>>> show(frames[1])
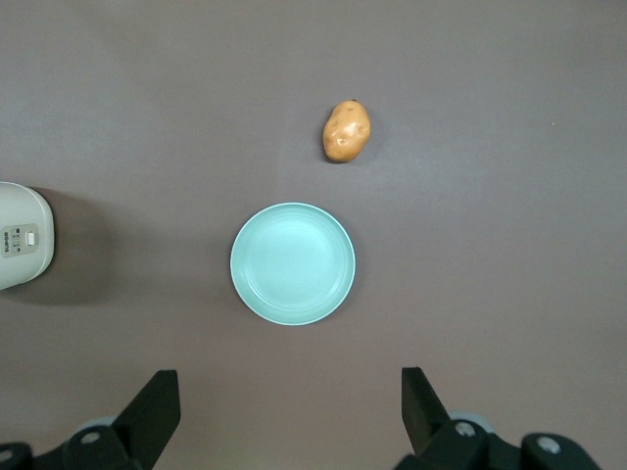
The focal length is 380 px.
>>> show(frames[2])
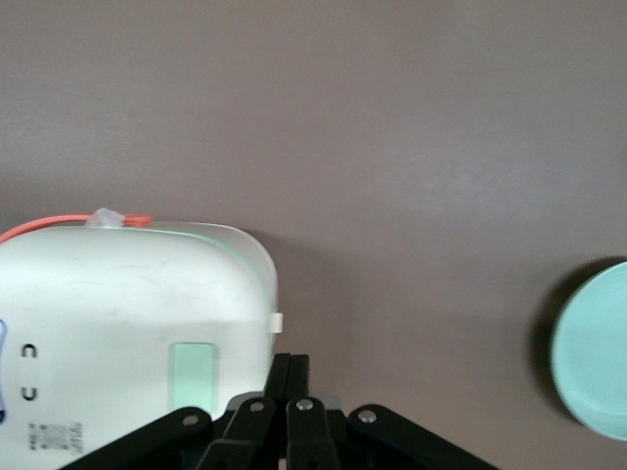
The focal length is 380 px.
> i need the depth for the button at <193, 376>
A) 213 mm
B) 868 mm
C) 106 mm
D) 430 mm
A
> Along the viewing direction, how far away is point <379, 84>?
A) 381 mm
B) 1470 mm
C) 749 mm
A
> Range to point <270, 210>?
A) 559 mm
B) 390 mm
B
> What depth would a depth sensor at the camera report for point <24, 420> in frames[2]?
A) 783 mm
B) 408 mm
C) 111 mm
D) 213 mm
D
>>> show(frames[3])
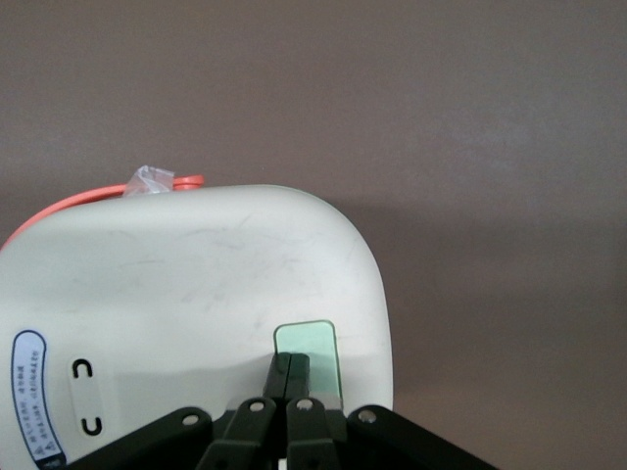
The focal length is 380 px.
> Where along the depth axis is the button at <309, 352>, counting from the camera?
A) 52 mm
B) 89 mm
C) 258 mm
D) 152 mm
D
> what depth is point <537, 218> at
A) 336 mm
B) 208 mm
A
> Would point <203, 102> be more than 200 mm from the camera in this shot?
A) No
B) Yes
B
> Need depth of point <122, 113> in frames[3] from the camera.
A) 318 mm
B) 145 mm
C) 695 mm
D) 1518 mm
A
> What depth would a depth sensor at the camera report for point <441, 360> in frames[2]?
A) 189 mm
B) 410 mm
B
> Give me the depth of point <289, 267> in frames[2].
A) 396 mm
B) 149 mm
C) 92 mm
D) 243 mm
A
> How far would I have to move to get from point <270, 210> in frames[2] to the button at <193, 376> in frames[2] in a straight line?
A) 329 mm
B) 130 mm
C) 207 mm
C
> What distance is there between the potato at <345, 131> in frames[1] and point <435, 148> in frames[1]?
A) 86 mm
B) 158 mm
B
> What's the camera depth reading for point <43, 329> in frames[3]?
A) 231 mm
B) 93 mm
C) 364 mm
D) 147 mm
D
